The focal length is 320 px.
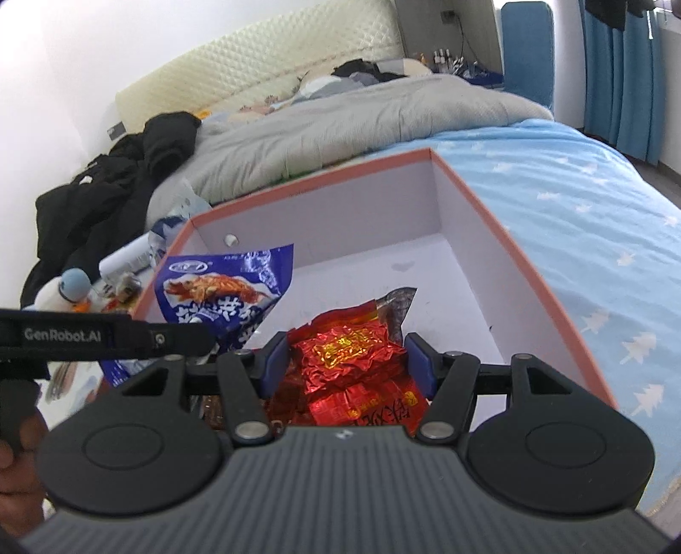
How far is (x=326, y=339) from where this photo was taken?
0.14 metres

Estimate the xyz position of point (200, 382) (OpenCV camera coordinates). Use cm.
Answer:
(-4.3, 3.5, 8.2)

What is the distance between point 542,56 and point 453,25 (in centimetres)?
72.6

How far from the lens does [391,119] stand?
0.62 m

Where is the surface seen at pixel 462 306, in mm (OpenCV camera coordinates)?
(115, 41, 291)

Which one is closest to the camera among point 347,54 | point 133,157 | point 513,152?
point 513,152

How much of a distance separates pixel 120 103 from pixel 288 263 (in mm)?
2140

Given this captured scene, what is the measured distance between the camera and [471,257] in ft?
0.90

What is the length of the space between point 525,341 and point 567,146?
52.9 cm

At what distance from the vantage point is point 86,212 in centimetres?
57.5

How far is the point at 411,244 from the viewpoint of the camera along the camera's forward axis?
385 millimetres

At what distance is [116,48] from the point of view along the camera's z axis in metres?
1.27

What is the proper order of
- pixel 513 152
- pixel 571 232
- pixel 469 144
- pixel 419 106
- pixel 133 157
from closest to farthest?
1. pixel 571 232
2. pixel 513 152
3. pixel 469 144
4. pixel 419 106
5. pixel 133 157

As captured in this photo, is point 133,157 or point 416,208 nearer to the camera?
point 416,208

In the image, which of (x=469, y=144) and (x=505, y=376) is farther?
(x=469, y=144)

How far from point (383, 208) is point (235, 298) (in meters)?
0.21

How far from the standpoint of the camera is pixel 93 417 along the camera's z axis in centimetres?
4.7

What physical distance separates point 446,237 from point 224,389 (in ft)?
1.11

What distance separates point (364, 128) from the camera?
62.6 cm

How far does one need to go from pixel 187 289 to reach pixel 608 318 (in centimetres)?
36.4

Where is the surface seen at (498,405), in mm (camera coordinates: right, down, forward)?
(107, 98, 185)

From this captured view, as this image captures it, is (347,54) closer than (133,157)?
No

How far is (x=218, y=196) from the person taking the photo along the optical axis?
25.42 inches
